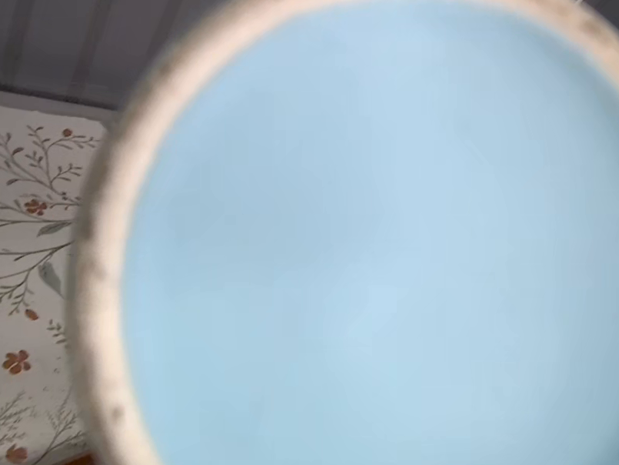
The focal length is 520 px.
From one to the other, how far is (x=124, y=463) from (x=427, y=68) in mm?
50

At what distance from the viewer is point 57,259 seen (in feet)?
1.494

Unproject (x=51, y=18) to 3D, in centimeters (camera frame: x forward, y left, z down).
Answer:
(52.0, 22.3, -17.8)

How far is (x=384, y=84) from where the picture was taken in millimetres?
49

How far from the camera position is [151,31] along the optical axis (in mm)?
564

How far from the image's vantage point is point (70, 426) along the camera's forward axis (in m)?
0.383

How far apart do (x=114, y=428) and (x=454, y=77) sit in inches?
1.93

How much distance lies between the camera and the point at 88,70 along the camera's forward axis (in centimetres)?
57.4

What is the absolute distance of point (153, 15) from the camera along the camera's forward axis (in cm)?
55.0

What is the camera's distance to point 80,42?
54.7cm

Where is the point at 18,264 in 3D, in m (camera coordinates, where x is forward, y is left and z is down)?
(0.437, 0.215, 0.024)

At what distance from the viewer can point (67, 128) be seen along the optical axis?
21.43 inches

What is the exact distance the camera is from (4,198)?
466mm

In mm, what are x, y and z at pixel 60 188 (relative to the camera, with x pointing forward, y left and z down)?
(497, 210, -34)
